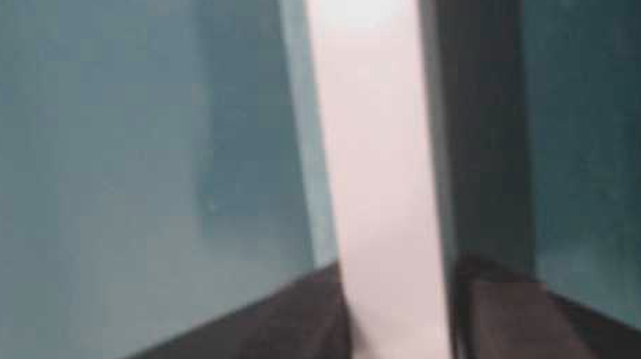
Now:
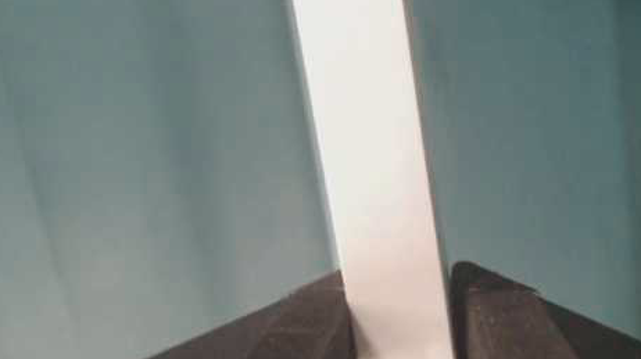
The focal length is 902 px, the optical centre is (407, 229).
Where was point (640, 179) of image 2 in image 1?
out of view
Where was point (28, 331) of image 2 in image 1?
out of view
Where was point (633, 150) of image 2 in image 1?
out of view
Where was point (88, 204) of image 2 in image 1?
out of view
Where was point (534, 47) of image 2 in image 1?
out of view
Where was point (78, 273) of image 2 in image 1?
out of view
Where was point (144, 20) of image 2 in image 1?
out of view
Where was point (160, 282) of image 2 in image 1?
out of view
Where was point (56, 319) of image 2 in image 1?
out of view
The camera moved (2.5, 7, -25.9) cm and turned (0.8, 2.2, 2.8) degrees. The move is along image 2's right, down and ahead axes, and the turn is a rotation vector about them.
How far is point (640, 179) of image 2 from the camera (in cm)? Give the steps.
Same point in image 1: out of view, so can't triangulate
Estimated depth ~ 44.4 cm
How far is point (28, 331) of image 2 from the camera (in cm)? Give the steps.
Same point in image 1: out of view, so can't triangulate
Estimated depth ~ 47.4 cm
